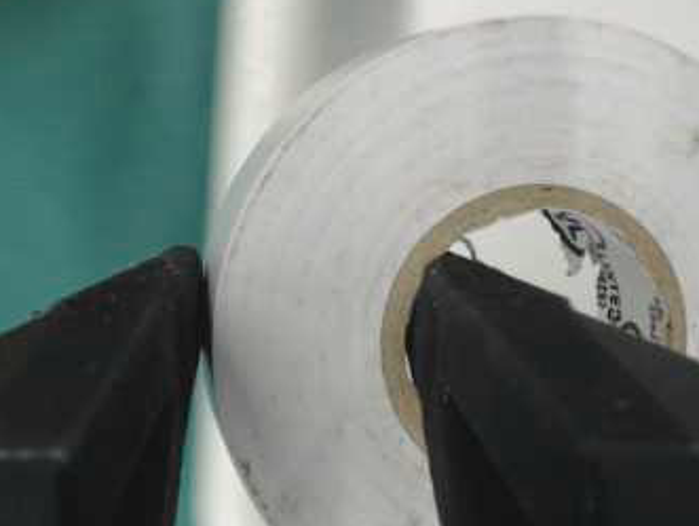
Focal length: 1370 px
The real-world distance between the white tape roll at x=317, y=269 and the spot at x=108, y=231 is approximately ninety-seven millimetres.
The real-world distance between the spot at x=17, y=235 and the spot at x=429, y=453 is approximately one hundred eleven millimetres.
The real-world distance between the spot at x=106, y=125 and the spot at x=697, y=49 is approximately one hundred fifteen millimetres.
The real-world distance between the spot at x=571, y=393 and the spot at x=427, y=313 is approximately forty-one millimetres.
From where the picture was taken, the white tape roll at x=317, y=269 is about one hundred forty-five millimetres away.
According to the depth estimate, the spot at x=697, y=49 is two hundred sixty-seven millimetres from the camera.
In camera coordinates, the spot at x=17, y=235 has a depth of two hundred twenty-nine millimetres.
